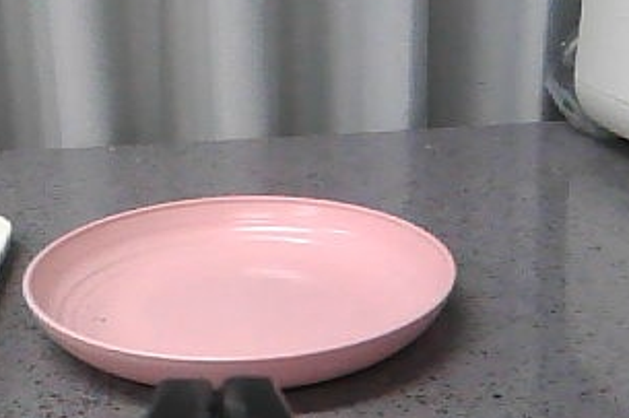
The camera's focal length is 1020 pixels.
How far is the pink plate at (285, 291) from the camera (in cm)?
45.4
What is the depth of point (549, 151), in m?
0.735
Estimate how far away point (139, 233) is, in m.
0.546
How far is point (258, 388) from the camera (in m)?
0.114
